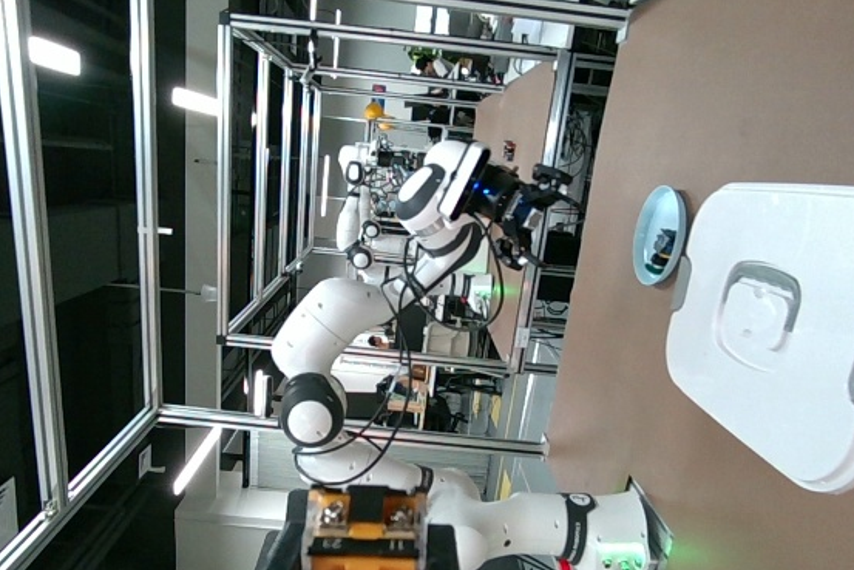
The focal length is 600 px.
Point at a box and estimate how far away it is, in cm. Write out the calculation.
Pixel: (794, 325)
Opposite edges: (782, 184), (782, 473)
Span in pixels = 473 - 184 = 289 px
Actual span: about 26.0 cm
Depth = focal length * actual span / span in pixels = 600 * 26.0 / 289 = 54.0 cm
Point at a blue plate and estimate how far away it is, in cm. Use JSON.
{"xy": [660, 237], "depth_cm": 108.7}
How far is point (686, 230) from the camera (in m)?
1.037
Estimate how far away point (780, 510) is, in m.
0.732
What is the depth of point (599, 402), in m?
1.382
